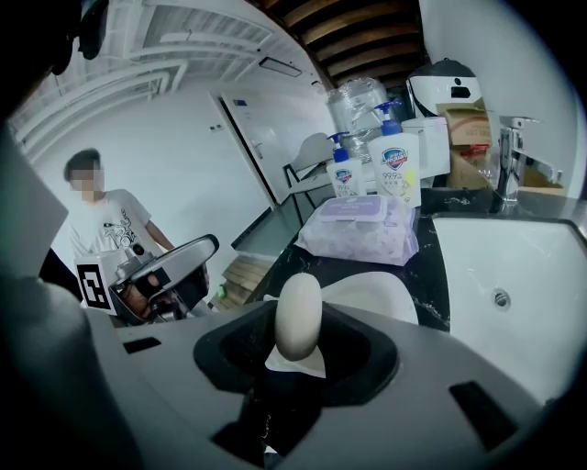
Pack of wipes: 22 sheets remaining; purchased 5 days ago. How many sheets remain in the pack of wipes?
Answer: The pack of wipes has 22 sheets remaining.
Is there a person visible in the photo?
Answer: Yes, a person is visible in the photo.
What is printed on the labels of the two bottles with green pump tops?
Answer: The pump tops are blue, not green.
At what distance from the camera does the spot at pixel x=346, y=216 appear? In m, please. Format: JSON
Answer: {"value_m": 0.178}
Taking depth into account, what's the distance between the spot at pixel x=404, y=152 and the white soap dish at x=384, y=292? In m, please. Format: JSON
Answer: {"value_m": 0.231}
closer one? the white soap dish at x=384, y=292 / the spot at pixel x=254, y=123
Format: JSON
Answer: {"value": "white soap dish at x=384, y=292"}
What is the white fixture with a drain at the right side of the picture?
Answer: A sink basin.
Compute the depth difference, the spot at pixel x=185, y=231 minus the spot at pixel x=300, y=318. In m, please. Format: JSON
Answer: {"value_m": 1.245}
